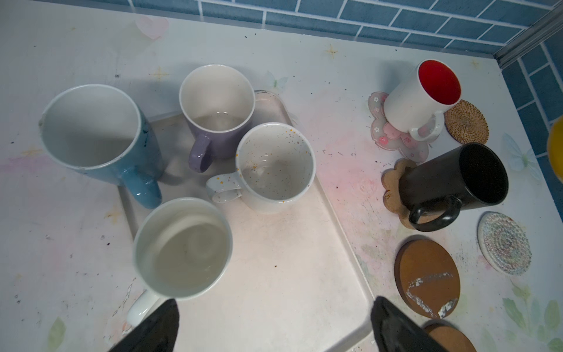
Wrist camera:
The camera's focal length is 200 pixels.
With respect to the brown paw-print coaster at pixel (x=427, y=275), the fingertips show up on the left side of the frame.
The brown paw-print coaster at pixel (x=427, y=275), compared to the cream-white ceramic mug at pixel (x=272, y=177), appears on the right side in the image.
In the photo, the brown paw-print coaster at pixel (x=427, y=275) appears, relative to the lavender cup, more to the right.
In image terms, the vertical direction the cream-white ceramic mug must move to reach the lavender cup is up.
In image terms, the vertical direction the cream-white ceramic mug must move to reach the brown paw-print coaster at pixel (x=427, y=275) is down.
